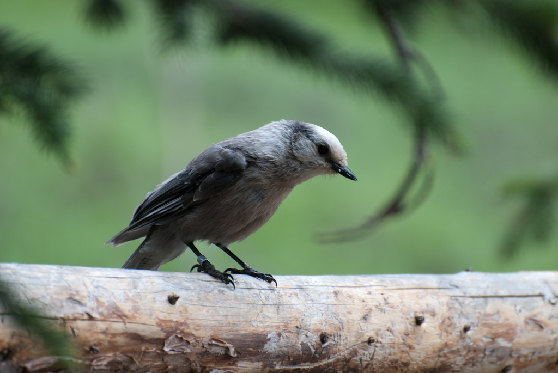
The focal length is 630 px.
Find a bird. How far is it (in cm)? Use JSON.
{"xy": [230, 195], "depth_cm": 50.3}
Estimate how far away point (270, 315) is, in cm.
45.9
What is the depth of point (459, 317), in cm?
51.0
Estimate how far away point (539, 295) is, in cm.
54.3
